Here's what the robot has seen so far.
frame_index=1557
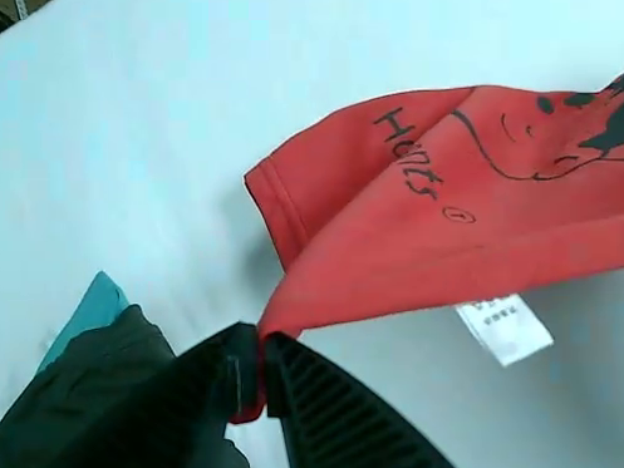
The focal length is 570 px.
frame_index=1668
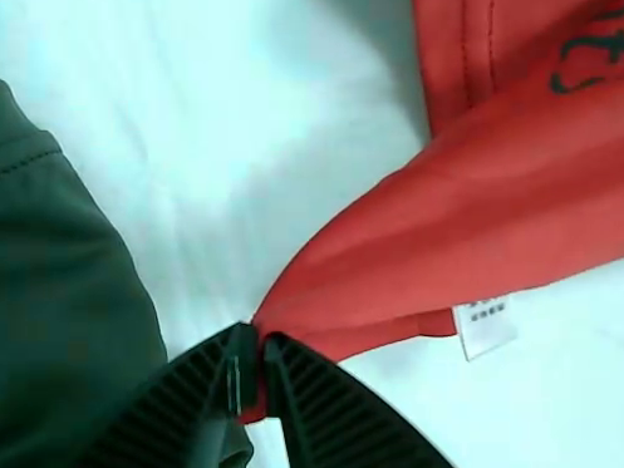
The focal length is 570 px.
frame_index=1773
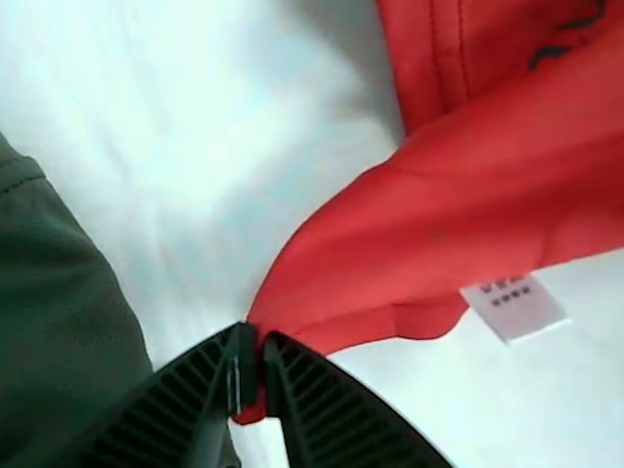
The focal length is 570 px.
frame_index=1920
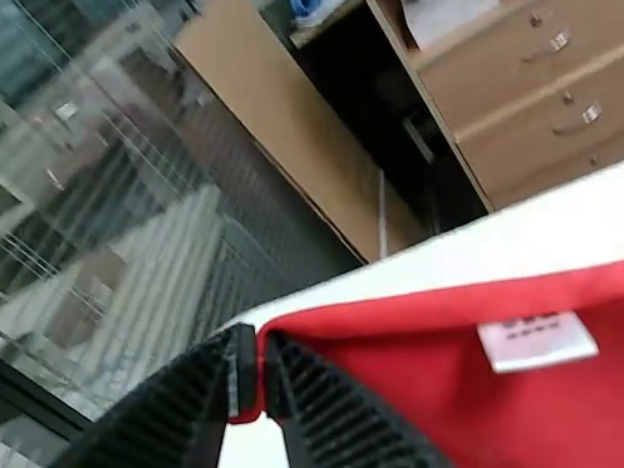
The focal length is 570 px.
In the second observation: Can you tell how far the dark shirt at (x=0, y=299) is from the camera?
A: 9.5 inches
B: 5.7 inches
B
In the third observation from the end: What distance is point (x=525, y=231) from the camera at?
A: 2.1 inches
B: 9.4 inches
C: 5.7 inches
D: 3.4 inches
C
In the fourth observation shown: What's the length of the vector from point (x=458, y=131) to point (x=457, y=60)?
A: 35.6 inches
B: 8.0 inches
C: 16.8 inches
B
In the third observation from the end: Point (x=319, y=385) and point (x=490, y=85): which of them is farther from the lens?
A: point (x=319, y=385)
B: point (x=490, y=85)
B
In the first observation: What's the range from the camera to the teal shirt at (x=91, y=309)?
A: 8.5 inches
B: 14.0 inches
B
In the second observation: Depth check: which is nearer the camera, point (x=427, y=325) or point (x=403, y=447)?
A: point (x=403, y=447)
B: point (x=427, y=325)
A
